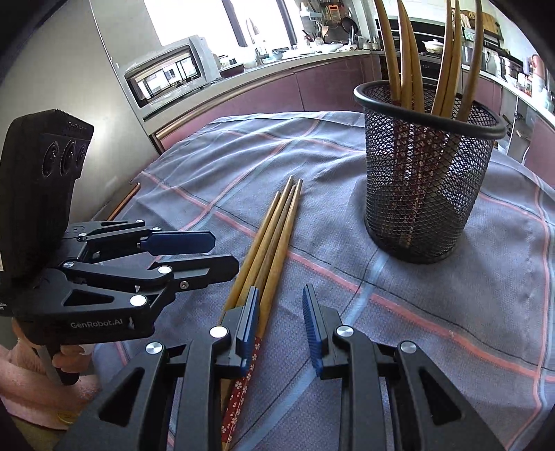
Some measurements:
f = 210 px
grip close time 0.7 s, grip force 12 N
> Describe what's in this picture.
Black gripper jaws are around a few wooden sticks lying on a striped cloth, with a black mesh cup of more sticks to the right and a kitchen behind.
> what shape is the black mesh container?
Round cup, narrower at the base
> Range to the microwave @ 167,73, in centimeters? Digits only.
54
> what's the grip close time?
0.7 s
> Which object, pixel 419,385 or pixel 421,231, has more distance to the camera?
pixel 421,231
